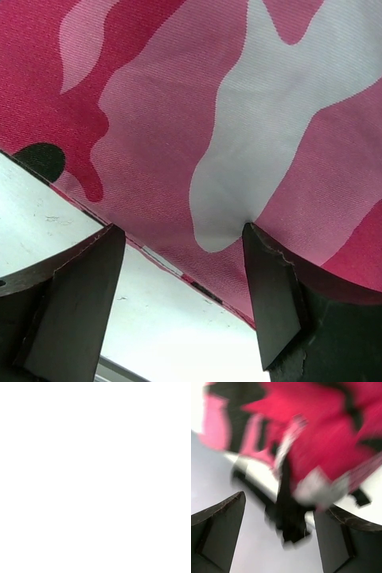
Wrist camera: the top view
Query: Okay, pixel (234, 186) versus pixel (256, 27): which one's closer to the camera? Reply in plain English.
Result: pixel (256, 27)
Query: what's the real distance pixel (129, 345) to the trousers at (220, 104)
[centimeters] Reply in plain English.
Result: The distance is about 20.5cm.
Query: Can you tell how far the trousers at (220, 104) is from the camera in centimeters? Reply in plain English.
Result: Roughly 10.5cm.
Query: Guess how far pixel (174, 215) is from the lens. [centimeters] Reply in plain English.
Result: It's roughly 13.4cm from the lens.
